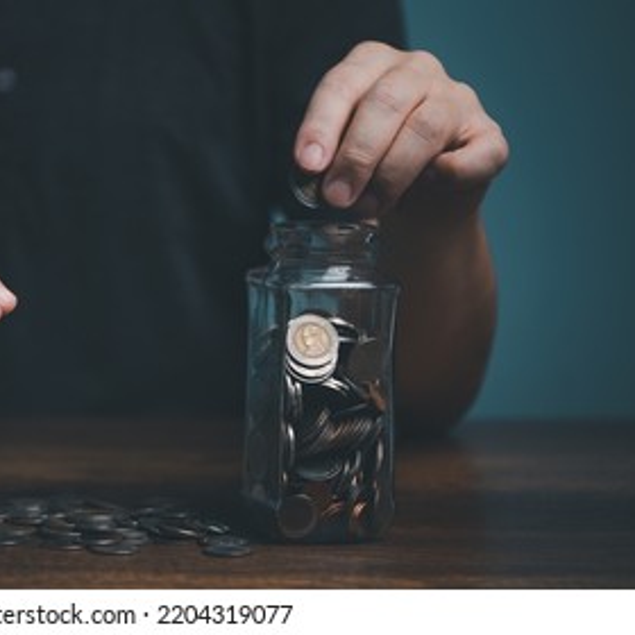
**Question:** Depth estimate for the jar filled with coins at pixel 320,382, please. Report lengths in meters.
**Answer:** Estimated at 1.051 m.

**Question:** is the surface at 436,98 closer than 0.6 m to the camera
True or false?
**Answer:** False

